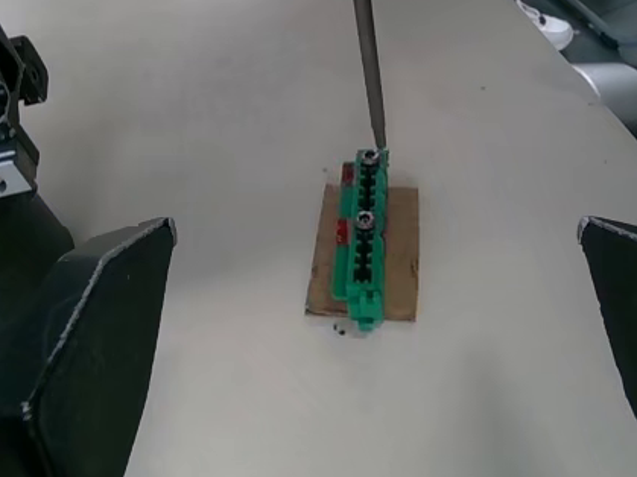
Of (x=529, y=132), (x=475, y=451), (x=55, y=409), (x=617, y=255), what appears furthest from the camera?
(x=529, y=132)

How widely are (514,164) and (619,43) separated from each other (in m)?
1.123

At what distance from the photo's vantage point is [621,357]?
0.090 m

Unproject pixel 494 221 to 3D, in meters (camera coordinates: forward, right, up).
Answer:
(0.164, 0.048, 0.005)

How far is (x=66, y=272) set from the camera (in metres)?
0.074

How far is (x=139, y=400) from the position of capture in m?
0.087

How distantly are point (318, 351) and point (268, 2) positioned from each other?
0.144 m

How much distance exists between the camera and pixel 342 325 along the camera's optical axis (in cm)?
15.3

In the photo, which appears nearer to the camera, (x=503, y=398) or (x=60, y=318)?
(x=60, y=318)

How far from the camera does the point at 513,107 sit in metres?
0.186

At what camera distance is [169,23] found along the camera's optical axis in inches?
8.93

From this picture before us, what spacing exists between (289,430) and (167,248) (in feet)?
0.202

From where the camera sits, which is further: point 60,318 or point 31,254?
point 31,254

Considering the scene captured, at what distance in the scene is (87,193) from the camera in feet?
0.604

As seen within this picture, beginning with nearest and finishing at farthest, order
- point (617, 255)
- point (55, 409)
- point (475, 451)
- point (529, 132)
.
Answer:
point (55, 409)
point (617, 255)
point (475, 451)
point (529, 132)

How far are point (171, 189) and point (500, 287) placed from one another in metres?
0.099

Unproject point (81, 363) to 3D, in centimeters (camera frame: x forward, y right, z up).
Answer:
(6.8, -2.6, -1.4)

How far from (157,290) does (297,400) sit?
0.061m

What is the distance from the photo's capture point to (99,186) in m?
0.185

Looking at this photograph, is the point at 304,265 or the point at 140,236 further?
the point at 304,265

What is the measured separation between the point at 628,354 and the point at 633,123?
266 millimetres

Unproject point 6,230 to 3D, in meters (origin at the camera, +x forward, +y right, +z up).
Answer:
(0.137, -0.070, 0.002)

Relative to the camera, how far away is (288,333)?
0.154 meters
